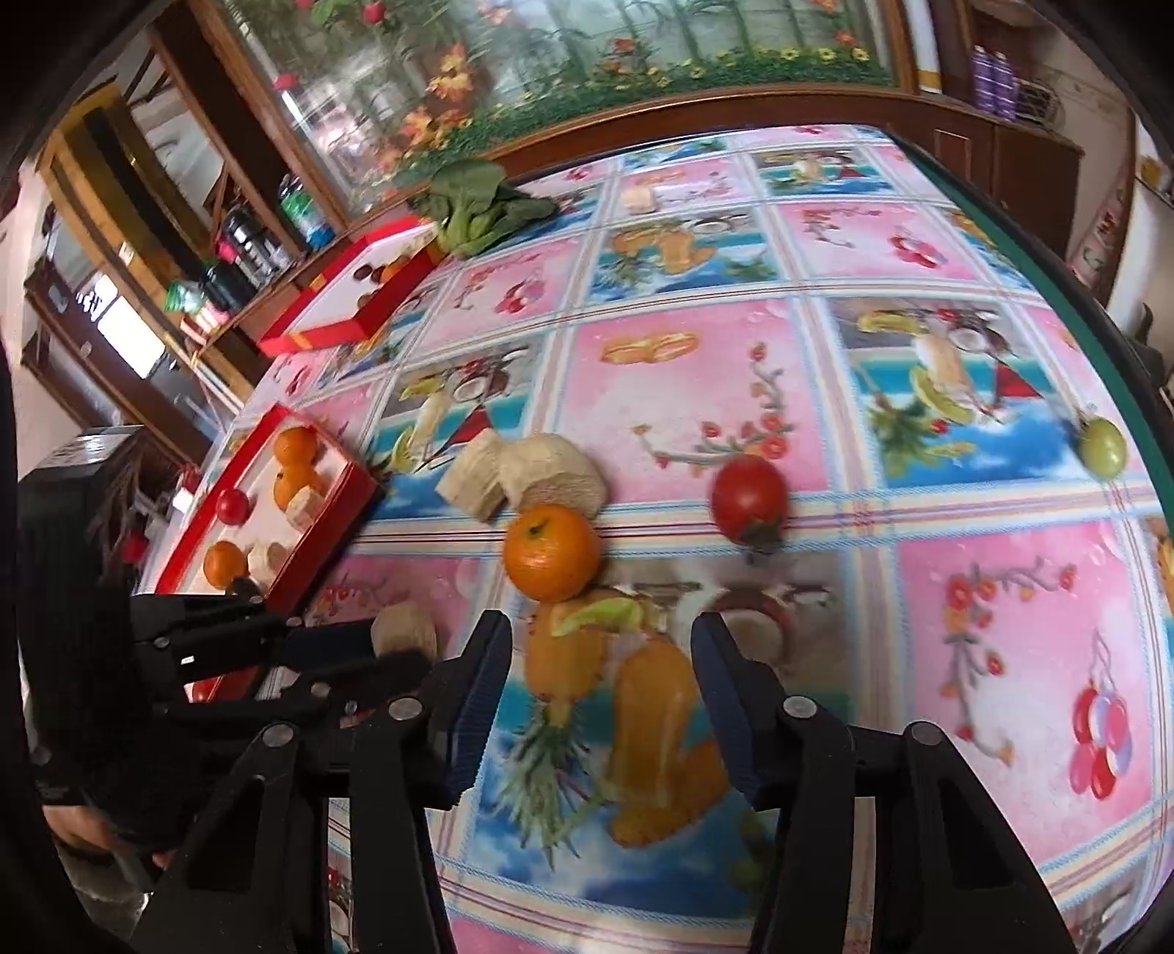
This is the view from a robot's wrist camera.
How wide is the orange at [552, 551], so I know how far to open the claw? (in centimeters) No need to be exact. 3
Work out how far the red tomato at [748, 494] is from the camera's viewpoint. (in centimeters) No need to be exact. 14
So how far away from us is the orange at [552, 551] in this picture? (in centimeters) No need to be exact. 15
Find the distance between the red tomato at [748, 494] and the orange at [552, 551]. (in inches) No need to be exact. 3
